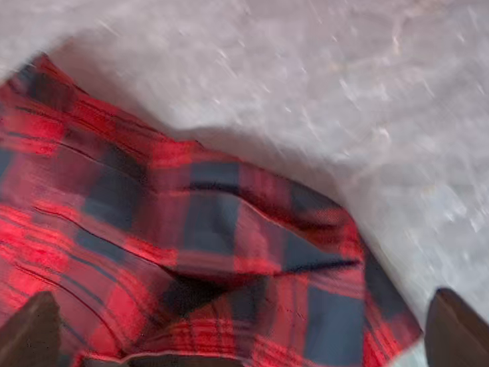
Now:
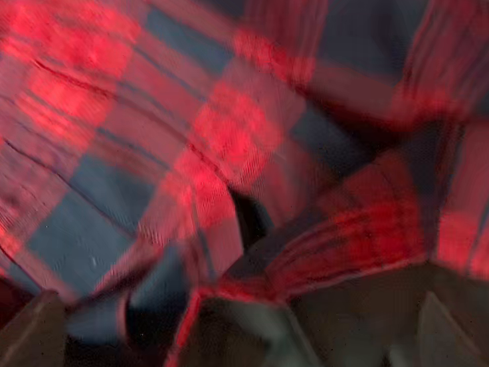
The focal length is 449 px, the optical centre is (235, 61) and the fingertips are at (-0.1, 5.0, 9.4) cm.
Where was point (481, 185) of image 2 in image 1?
[278, 316]
